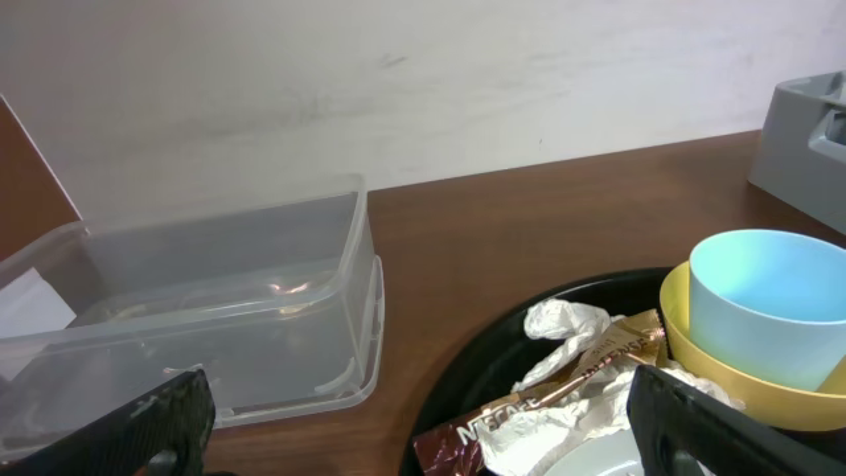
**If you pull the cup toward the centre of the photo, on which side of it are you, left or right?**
left

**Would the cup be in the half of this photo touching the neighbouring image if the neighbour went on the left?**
no

